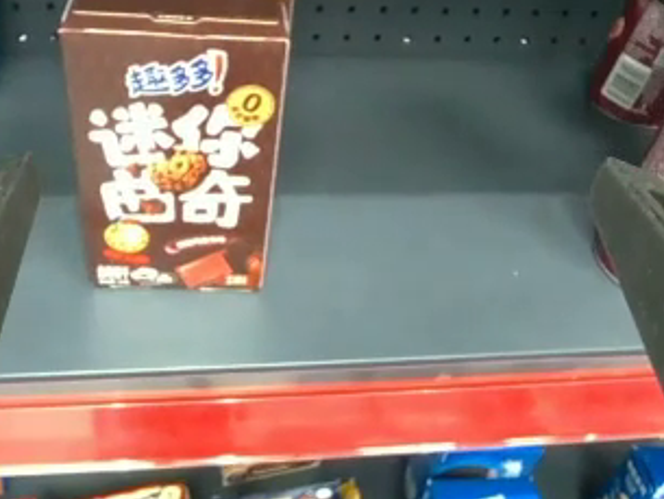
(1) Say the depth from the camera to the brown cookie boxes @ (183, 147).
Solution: approx. 0.306 metres
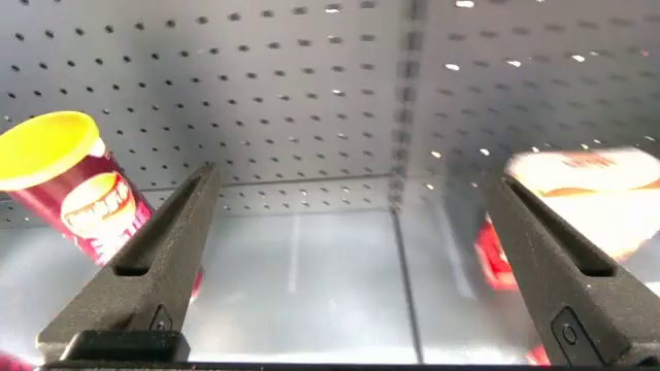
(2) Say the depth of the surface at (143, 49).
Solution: approx. 0.284 metres
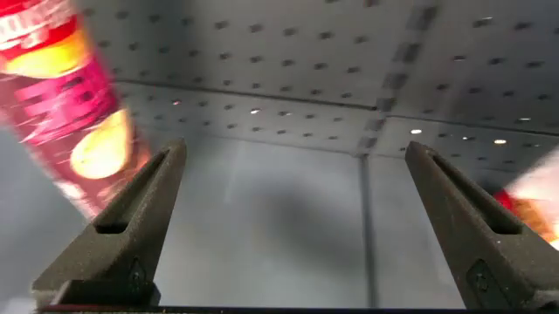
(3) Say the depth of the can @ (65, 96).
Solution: approx. 0.147 metres
